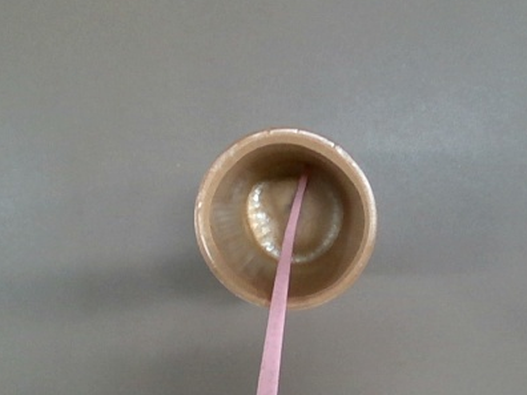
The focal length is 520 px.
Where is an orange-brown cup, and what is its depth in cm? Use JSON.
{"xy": [333, 216], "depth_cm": 35.1}
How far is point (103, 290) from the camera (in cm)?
36.4
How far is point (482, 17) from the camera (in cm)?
34.6
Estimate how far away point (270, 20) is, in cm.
34.7
